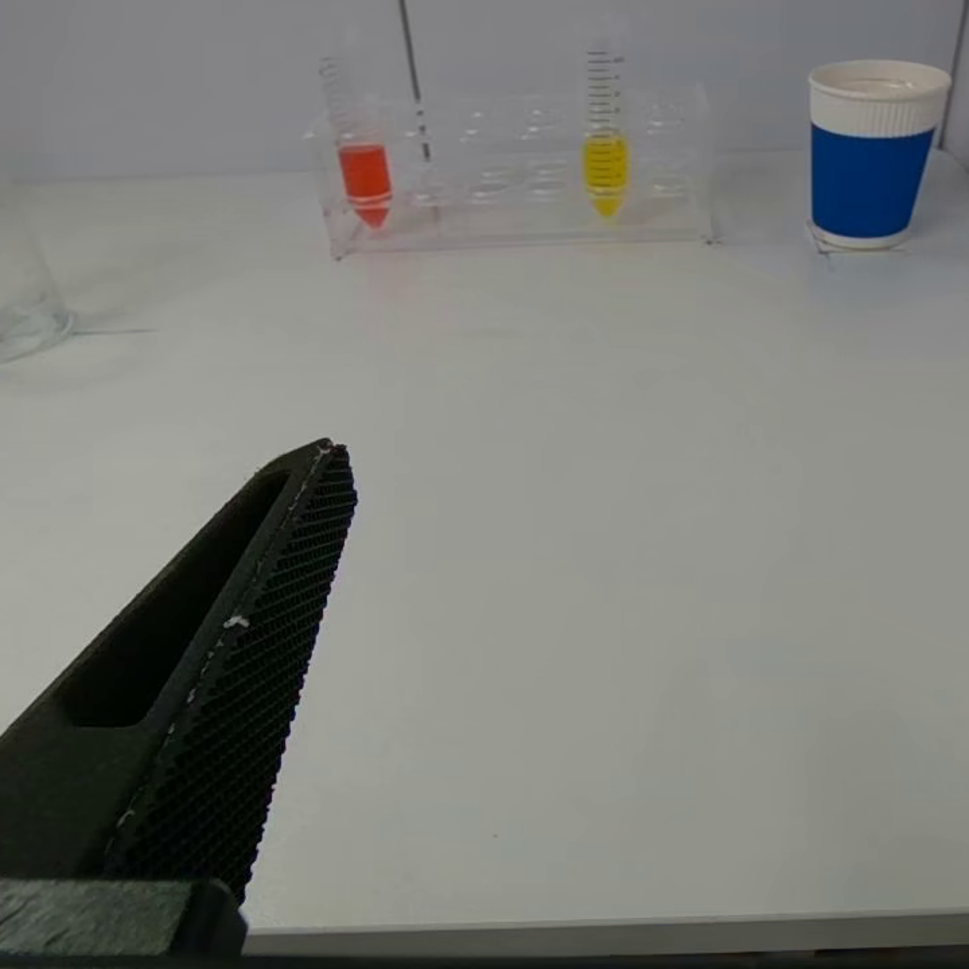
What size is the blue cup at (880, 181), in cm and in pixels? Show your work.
Actual size ≈ 10.7 cm
Endpoints: (880, 61), (880, 248)
Size in the image = 248 - 61 = 187 px
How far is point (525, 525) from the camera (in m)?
0.332
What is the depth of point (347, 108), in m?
0.642
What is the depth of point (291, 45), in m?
0.626
